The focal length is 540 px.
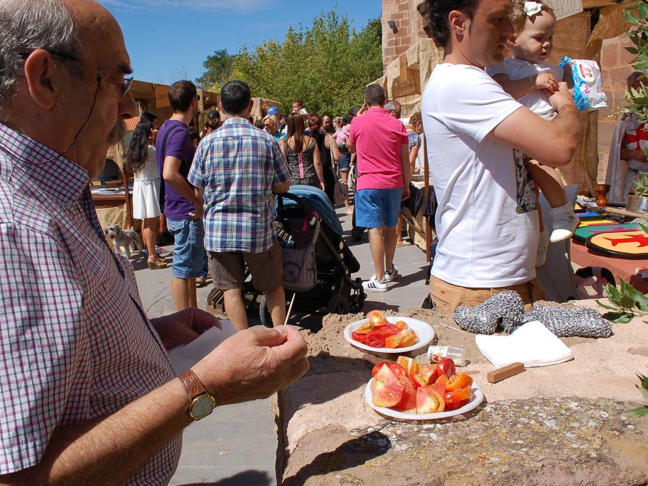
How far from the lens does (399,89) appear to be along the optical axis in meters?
12.6

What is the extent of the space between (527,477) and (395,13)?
16.5 metres

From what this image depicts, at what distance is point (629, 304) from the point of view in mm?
993

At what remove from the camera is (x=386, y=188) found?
6034 mm

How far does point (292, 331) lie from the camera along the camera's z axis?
142 centimetres

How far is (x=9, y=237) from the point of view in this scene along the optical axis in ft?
2.89

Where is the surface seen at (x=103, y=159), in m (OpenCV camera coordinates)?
(-0.53, -0.20, 1.29)

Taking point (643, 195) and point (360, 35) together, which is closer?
point (643, 195)

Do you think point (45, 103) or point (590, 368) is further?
point (590, 368)

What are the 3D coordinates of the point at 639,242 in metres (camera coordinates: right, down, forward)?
(2.34, 0.00, 4.11)

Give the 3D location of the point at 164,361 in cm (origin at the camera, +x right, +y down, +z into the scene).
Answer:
(-39, 29, 131)

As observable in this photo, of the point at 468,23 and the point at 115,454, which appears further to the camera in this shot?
the point at 468,23

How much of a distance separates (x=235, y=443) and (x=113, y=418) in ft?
8.17

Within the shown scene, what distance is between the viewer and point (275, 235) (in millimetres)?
4147

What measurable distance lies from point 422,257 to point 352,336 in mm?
5443

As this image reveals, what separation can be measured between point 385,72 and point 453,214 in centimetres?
1282

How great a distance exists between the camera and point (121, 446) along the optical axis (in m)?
0.98

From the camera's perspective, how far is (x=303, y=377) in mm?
2108

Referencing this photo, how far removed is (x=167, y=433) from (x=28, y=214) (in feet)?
1.59

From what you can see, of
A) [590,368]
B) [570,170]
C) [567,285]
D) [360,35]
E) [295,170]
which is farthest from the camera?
[360,35]

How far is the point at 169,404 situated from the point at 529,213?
5.81ft

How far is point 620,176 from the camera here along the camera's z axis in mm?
6702

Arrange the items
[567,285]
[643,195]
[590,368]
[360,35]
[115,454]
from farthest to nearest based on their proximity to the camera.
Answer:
[360,35] > [567,285] > [590,368] > [643,195] > [115,454]
